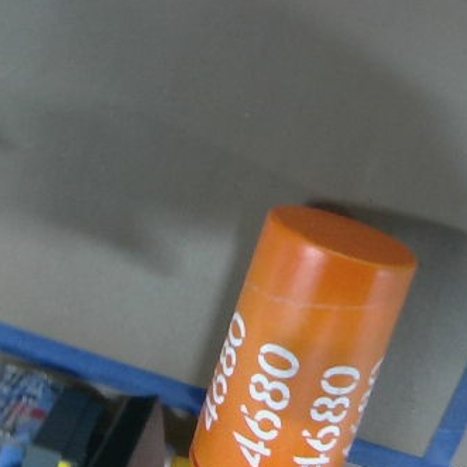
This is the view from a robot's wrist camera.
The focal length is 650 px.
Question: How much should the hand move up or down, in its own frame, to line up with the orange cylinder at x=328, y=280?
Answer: It's 26 mm up.

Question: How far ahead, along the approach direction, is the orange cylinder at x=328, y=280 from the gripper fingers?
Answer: Around 22 mm to go.

